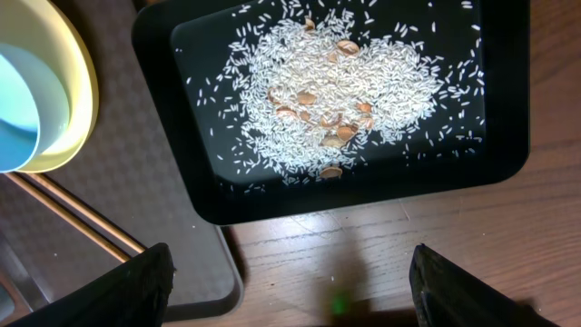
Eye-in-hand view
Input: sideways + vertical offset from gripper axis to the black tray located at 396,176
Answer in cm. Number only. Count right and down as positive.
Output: [+9.7, +5.1]
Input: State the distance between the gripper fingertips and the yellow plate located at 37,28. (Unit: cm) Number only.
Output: 32.2
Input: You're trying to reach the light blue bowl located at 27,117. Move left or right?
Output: left
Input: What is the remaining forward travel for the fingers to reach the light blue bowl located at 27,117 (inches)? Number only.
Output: 8.4
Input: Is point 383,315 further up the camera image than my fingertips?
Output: no
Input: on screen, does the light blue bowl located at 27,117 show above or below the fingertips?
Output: above
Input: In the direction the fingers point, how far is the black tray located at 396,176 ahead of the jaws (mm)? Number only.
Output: 165
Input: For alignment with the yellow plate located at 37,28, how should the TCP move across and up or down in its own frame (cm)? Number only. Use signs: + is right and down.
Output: [-22.8, -7.1]
